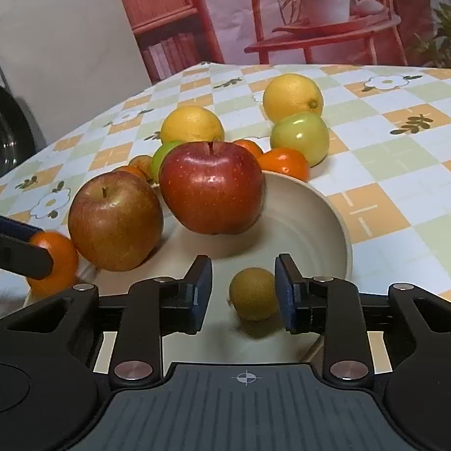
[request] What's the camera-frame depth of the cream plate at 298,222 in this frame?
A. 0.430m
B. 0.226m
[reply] B
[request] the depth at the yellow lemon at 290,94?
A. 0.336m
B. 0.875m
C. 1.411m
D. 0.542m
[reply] A
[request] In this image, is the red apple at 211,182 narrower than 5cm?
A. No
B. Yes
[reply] A
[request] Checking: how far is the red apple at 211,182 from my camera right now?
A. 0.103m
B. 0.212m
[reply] B
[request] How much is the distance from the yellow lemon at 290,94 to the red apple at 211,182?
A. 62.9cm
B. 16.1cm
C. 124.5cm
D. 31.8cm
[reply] B
